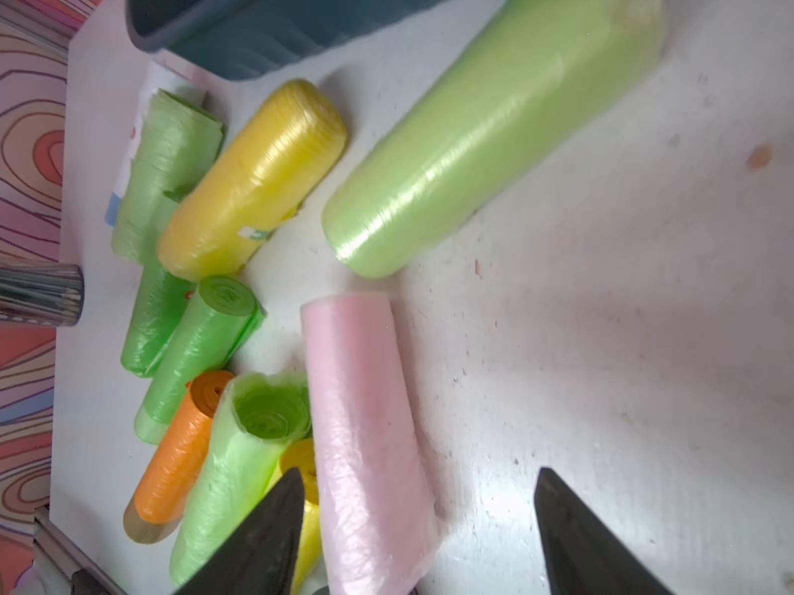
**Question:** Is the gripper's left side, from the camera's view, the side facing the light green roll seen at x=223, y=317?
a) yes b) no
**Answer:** a

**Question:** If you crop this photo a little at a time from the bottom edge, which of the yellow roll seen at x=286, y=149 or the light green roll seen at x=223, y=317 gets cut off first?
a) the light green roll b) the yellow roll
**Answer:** a

